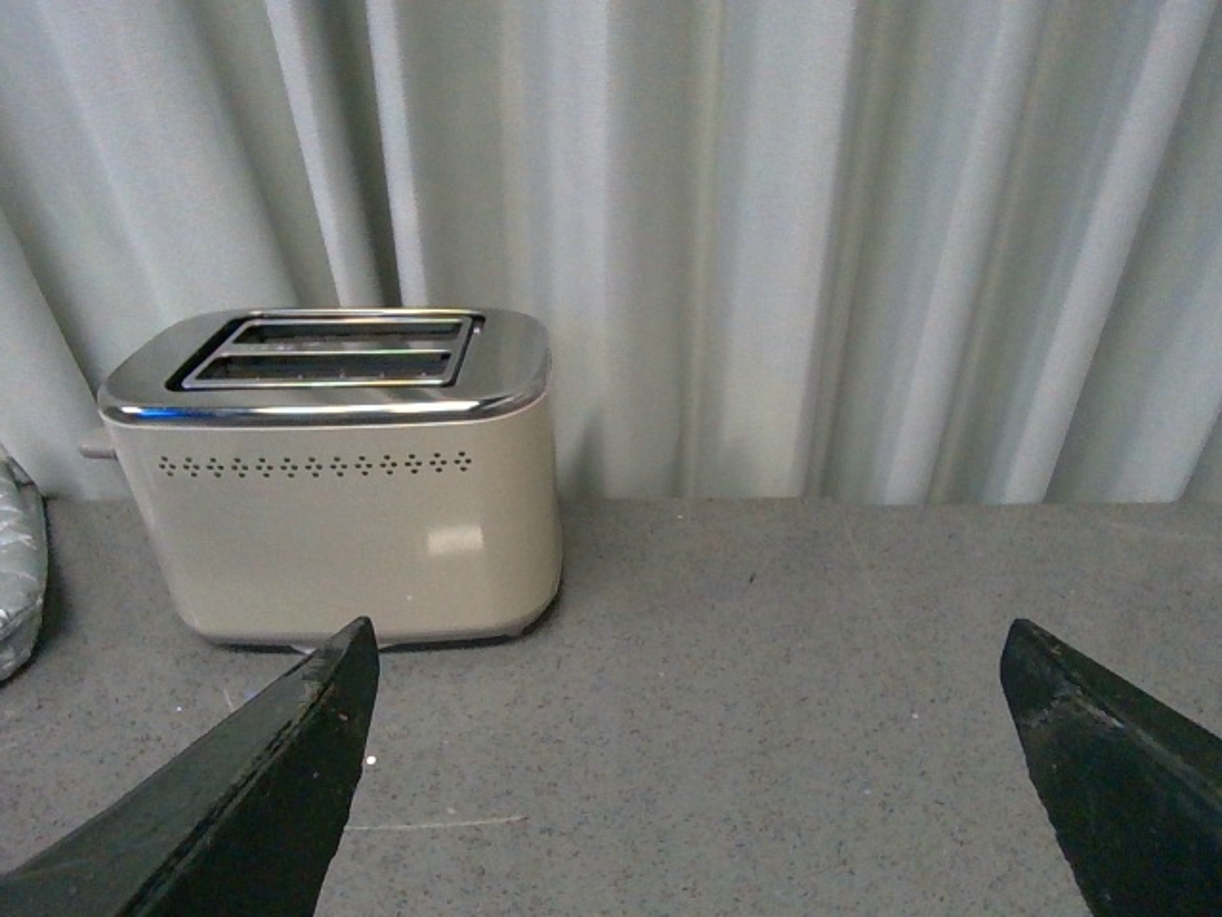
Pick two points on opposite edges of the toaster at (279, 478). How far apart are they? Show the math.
Physical size ≈ 23.8 cm
Opposite edges: (131, 483), (554, 470)
Size in the image = √((554 − 131)² + (483 − 470)²) = 423 px
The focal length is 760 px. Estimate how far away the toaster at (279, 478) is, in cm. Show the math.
Depth = focal length × physical size / size in the image = 760 × 23.8 / 423 = 42.8 cm
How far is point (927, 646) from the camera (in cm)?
50.2
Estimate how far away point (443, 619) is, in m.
0.479
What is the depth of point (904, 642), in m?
0.506
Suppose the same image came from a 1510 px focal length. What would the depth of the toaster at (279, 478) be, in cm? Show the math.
Depth = focal length × physical size / size in the image = 1510 × 23.8 / 423 = 85.0 cm
